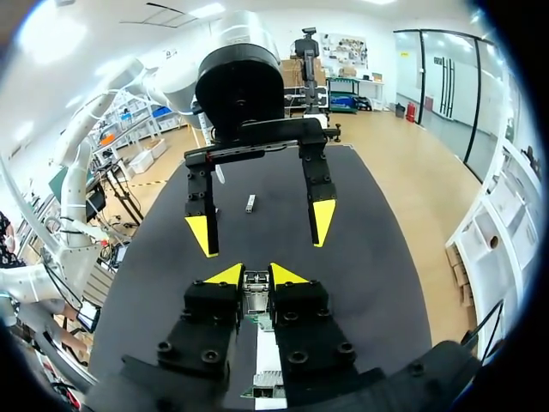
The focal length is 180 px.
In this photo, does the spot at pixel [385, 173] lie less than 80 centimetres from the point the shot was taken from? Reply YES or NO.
NO

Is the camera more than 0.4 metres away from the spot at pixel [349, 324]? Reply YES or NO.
NO

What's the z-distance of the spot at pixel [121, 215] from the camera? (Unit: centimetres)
About 176.7 centimetres

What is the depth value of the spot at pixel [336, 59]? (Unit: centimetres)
About 266.7 centimetres

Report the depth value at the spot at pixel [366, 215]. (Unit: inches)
About 14.3 inches

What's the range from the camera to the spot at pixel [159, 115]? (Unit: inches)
About 136.5 inches

